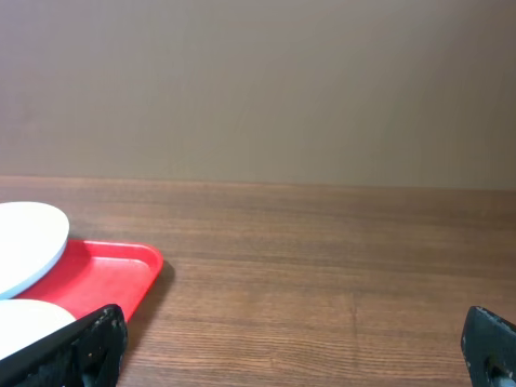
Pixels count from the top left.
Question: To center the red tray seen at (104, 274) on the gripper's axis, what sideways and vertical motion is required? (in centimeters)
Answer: 21.1 to the left / 17.0 down

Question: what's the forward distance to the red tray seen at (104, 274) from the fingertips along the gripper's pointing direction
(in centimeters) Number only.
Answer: 24.0

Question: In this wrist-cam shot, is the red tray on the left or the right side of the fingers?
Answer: left

